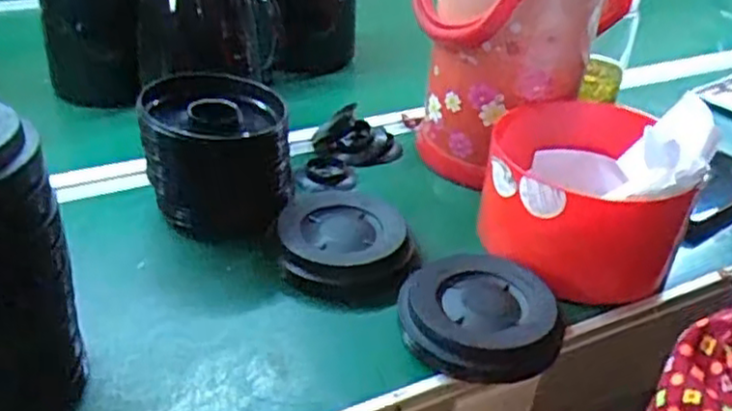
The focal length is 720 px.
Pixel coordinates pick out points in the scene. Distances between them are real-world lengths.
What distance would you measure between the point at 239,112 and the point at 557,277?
31.0 centimetres

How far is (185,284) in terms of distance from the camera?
57.9 centimetres

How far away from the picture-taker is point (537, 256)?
0.588 m

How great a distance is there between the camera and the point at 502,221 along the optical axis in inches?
23.76

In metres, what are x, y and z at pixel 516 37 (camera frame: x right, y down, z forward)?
(0.133, -0.149, 0.637)

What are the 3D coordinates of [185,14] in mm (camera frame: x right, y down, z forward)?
(-205, -217, 817)

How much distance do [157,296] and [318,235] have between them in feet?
0.455

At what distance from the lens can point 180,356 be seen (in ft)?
1.679

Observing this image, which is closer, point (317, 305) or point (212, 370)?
point (212, 370)

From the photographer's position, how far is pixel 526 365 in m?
0.505

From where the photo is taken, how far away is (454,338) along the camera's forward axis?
0.502m

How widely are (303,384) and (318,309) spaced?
0.261ft

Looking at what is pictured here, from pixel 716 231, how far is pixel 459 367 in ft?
1.123

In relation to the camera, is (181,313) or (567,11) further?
(567,11)

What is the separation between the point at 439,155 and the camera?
0.729m

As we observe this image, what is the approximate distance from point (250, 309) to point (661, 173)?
1.058ft

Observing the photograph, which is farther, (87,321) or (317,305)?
(317,305)

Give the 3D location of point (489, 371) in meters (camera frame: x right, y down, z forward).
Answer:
(0.086, 0.116, 0.501)

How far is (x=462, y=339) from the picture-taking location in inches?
19.81

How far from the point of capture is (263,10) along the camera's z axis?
745mm

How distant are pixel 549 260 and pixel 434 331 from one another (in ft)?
0.464

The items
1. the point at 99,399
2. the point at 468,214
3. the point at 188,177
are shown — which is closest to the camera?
the point at 99,399

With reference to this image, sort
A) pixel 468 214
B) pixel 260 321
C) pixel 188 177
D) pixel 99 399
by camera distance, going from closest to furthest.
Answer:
pixel 99 399
pixel 260 321
pixel 188 177
pixel 468 214
